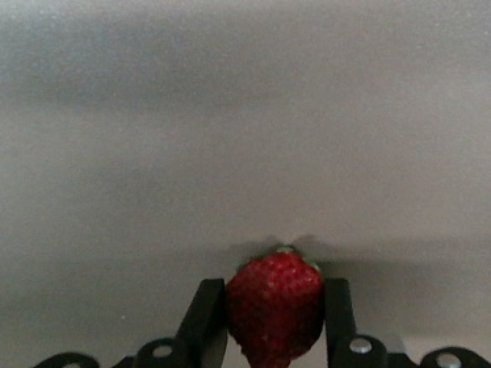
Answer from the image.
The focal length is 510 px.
depth reading for the strawberry seen at (273, 296) (centimetres): 14.1
required jaw opening for the strawberry seen at (273, 296) (centimetres): 3.0
